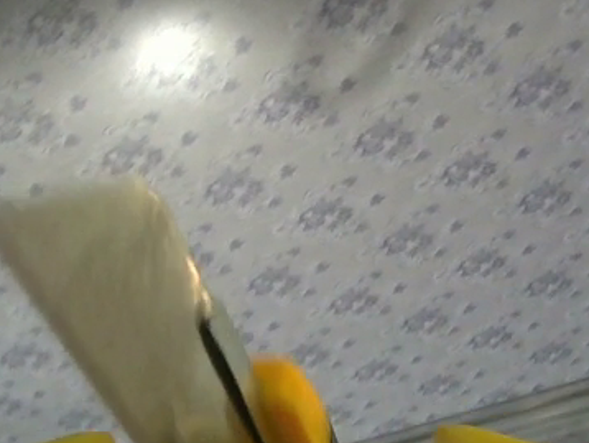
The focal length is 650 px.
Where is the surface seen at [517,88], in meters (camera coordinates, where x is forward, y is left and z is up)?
(0.521, -0.177, 0.106)

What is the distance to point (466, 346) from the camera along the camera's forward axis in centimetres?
71.3

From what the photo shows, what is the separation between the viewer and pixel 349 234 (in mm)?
589

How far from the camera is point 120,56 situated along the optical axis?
0.454 metres

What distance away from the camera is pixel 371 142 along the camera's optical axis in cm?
53.2

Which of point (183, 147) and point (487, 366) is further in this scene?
point (487, 366)

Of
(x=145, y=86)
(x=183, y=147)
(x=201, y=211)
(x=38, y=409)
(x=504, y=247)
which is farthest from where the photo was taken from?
(x=38, y=409)

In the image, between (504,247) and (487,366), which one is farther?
(487,366)

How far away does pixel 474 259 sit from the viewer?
0.633 metres

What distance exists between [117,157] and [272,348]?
0.273 m

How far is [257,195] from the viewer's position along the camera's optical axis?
547 mm

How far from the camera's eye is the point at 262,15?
1.485ft

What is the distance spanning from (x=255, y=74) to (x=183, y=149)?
84 mm

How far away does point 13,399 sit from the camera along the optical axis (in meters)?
0.663

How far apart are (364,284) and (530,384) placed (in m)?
0.286

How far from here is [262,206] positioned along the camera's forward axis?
55.6 cm

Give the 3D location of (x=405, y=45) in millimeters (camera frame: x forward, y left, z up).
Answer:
(483, -82, 131)

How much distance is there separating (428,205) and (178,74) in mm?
251

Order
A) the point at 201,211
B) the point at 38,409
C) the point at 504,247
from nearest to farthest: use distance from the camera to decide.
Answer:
the point at 201,211 < the point at 504,247 < the point at 38,409

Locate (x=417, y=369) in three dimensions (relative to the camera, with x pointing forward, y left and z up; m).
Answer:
(0.726, -0.136, -0.165)

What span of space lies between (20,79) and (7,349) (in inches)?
11.50

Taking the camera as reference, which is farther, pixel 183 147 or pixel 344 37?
pixel 183 147

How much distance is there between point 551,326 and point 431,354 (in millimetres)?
133
